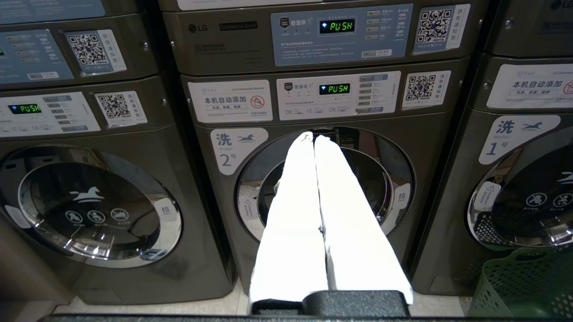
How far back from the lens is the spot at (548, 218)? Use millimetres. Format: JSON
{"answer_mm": 931}
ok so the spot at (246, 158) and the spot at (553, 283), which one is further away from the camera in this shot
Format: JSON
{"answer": "spot at (553, 283)"}
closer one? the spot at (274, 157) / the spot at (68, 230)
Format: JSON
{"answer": "spot at (274, 157)"}
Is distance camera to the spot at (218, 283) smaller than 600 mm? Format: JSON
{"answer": false}
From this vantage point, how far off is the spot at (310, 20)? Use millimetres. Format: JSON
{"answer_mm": 585}
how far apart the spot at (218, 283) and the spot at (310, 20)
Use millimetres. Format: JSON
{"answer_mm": 1059}
